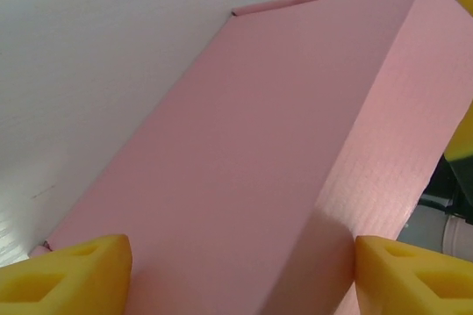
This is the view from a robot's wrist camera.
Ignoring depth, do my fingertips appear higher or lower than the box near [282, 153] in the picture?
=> lower
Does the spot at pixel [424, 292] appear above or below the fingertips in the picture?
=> below
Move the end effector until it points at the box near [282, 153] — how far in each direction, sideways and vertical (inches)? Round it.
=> right: 1, then up: 1
